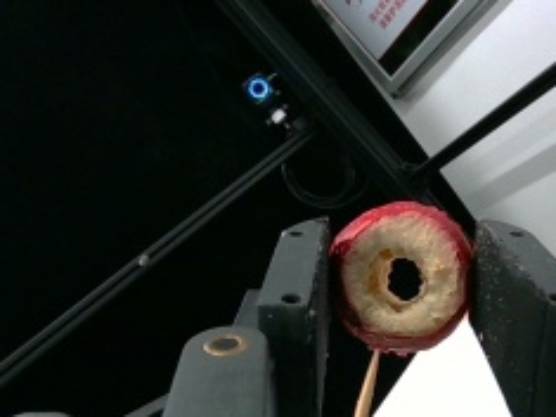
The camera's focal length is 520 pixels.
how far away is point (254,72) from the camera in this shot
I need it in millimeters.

about 1611 millimeters

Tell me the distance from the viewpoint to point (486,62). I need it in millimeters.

about 1437 millimeters

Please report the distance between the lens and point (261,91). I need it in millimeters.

about 1611 millimeters

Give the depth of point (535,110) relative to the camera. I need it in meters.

about 1.417 meters

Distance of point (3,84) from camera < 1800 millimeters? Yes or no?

yes

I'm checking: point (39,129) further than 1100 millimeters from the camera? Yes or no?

yes

